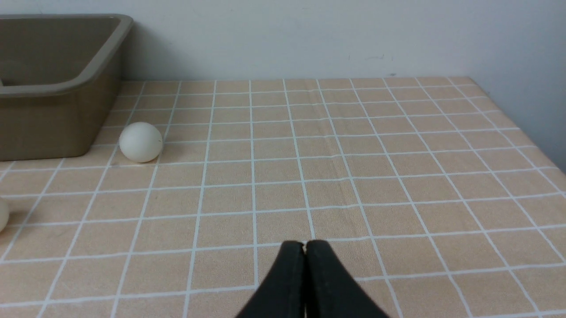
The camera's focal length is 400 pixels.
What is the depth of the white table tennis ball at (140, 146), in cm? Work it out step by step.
Real size ≈ 4.0 cm
Edges: (140, 122), (140, 162)
Apparent size = 162 - 122 = 40 px
Distance from the camera = focal length · real size / apparent size = 400 · 4.0 / 40 = 40.0 cm
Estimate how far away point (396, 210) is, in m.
0.36
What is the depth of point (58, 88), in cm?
34.6
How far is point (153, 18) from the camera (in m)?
0.52
